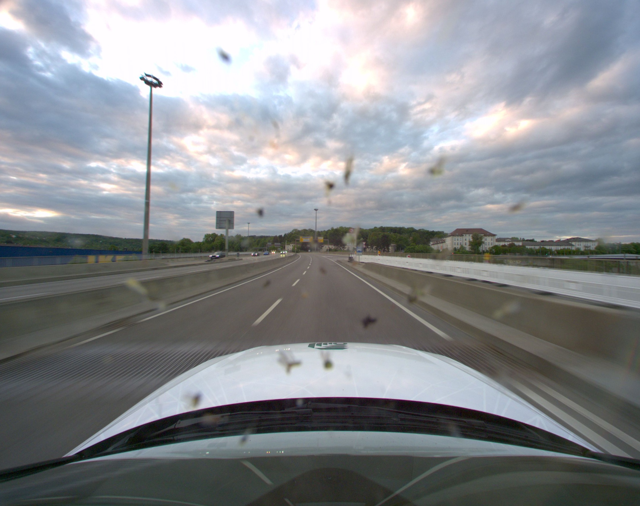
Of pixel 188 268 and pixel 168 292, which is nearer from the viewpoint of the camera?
pixel 168 292

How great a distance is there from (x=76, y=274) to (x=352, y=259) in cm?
2432

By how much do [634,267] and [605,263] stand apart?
1383 mm

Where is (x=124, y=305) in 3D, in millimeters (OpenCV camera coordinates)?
(-5551, 1470, 6631)

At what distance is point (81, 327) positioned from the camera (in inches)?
193

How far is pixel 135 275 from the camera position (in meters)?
15.7

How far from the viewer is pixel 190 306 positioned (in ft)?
23.2

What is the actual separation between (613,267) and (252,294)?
773 inches

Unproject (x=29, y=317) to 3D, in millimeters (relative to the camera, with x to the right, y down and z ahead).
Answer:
(-5583, 1226, 4531)

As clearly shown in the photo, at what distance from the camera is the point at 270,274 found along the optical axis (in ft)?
59.7

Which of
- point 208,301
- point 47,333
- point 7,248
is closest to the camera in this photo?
point 47,333

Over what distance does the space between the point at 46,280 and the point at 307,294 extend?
46.4 feet

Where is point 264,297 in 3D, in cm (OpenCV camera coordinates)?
(-211, 160, 843)

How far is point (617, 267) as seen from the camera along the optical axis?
44.2 ft

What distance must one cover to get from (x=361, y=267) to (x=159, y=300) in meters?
15.6

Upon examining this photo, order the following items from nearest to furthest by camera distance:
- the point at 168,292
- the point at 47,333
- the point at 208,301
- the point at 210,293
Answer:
the point at 47,333 < the point at 208,301 < the point at 168,292 < the point at 210,293

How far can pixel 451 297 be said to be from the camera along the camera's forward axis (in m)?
6.32

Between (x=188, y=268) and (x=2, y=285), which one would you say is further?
(x=188, y=268)

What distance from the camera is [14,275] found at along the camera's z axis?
11.6 metres

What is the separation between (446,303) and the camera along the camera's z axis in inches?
241

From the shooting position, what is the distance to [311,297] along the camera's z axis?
8270 mm

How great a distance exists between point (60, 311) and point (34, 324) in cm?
49

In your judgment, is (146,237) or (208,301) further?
(146,237)
